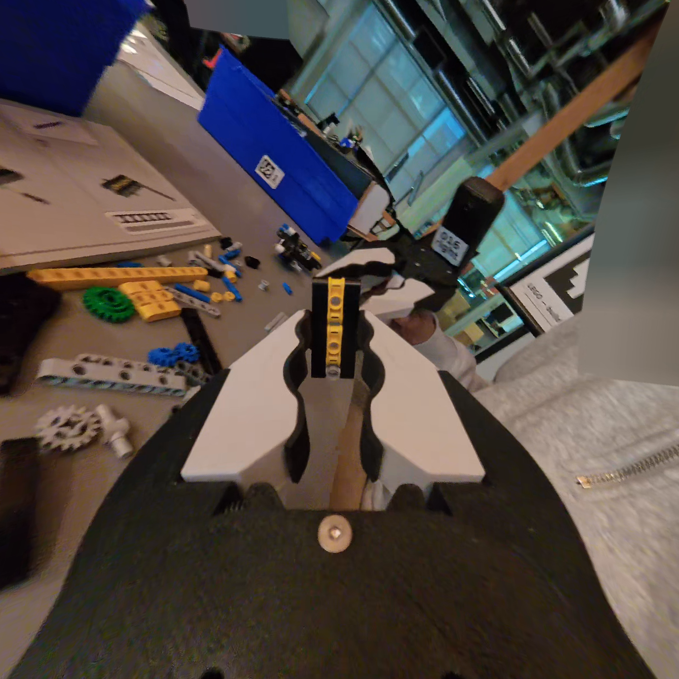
Can you tell how far the green gear @ (107, 304) is from the camera (millimeters)? 147
How far from the camera would you say the grey gear @ (68, 428) is (millimeters)? 105
The black-and-yellow lego assembly @ (335, 327): less than 70 millimeters from camera? No
Roughly how far is the long yellow beam @ (117, 274) from the blue bin @ (279, 172) in the actual scene (millimeters)? 378
Could you work out the distance between the grey beam @ (110, 374) and the grey gear @ (68, 428) (millimeters)? 28
Now determine: the long yellow beam @ (117, 274) or the grey beam @ (110, 374), which is farther from the camera? long yellow beam
